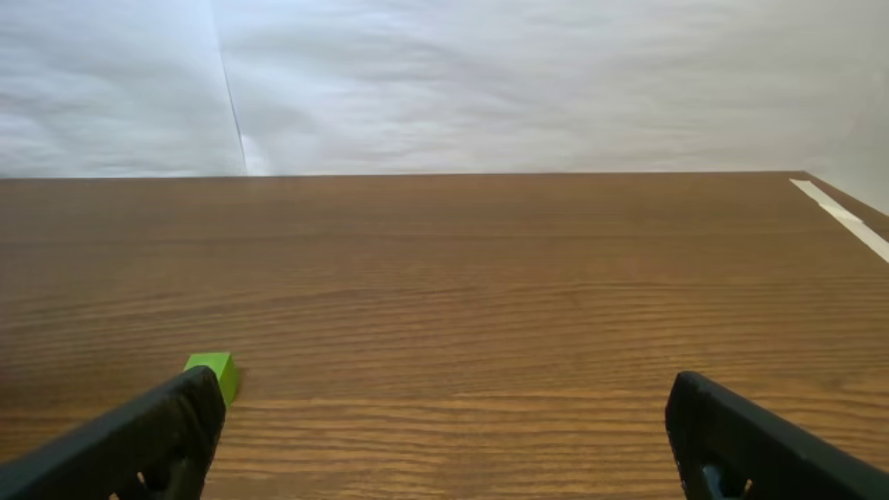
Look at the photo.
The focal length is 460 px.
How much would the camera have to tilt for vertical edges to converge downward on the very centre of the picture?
Roughly 57°

